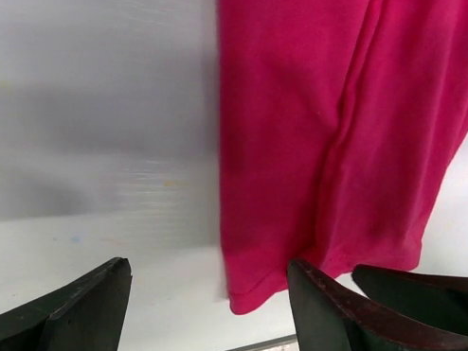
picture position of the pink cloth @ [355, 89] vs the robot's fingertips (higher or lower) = Higher.
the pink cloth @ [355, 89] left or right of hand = Right.
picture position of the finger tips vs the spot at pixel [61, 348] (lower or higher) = Higher.
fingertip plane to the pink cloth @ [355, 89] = 0.07 metres.
